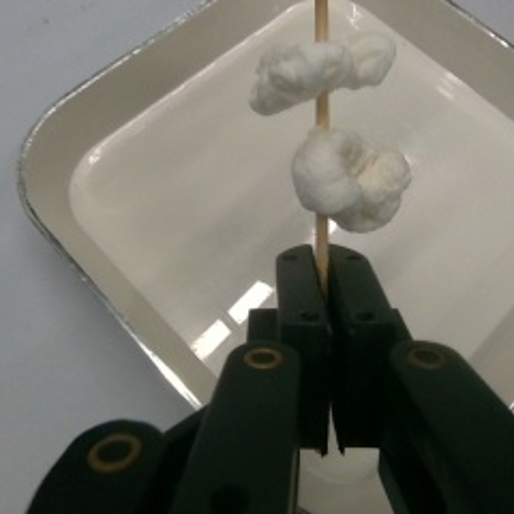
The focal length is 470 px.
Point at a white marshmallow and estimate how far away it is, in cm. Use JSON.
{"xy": [350, 176], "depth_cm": 8.6}
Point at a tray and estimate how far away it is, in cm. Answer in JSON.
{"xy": [155, 183], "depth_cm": 14.9}
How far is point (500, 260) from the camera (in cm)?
14.5
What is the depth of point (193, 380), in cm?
12.4
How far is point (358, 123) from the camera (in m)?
0.161
